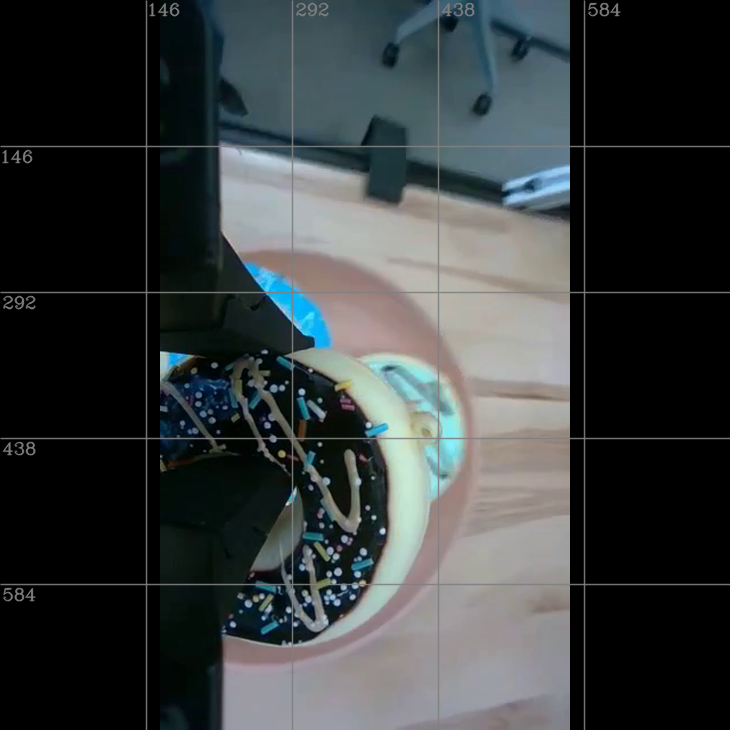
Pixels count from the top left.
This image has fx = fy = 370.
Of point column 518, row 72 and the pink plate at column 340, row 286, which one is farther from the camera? point column 518, row 72
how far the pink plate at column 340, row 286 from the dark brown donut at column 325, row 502 around 4.9in
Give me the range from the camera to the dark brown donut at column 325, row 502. around 3.3in
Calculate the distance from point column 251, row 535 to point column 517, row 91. around 62.1in
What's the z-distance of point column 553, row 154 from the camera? around 10.5in
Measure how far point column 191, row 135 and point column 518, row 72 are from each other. around 64.2in
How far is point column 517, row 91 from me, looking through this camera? around 47.8in
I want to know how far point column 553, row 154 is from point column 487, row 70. around 47.3in
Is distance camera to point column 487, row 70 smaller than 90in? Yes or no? yes
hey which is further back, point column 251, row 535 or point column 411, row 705 point column 411, row 705
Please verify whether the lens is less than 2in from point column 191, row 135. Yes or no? yes
